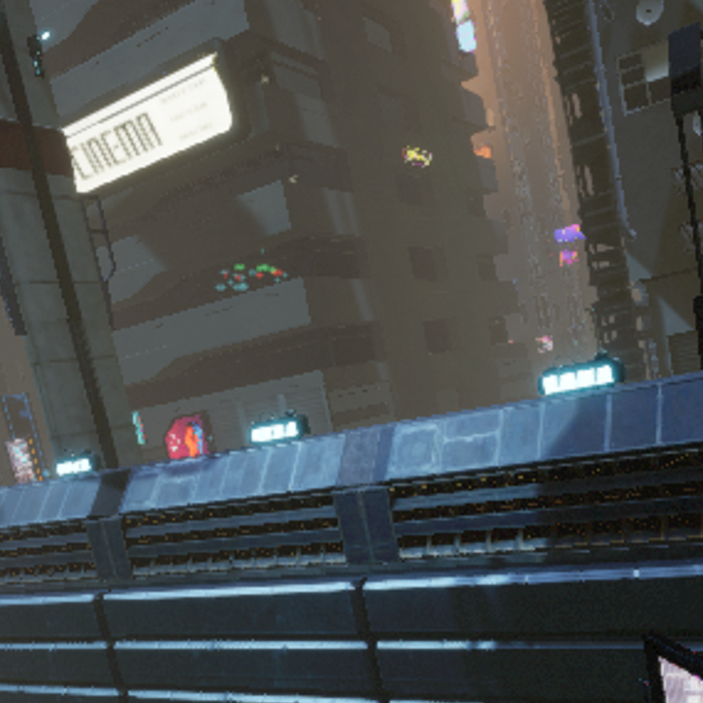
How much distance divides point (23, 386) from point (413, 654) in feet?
143

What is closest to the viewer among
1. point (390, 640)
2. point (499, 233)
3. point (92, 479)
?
point (390, 640)

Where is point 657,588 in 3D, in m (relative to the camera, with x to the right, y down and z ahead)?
(3.72, 2.87, 8.86)

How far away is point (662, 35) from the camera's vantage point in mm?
19125

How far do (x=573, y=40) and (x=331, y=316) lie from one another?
11.0m

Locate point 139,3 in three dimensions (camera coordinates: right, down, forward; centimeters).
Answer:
(-694, -1156, 3095)

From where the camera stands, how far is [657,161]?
19274 mm

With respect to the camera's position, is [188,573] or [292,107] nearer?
[188,573]

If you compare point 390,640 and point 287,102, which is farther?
point 287,102

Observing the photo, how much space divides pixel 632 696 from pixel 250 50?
24580 mm

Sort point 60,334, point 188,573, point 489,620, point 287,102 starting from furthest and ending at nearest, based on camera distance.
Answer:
point 287,102, point 60,334, point 188,573, point 489,620

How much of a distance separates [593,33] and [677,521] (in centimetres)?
1397

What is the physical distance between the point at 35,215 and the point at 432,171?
61.5 ft

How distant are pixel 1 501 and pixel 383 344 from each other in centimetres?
1495

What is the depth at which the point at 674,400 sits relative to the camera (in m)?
9.52

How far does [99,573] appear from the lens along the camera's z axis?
1554cm

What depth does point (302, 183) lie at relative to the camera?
27403mm

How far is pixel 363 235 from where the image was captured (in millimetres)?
29772

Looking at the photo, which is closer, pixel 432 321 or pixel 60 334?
pixel 60 334

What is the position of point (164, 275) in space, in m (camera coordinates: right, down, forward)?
(-6.47, -2.45, 30.45)

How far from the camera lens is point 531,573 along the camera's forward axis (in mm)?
9934

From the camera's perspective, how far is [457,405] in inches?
1351

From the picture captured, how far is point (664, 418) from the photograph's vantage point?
9463 mm
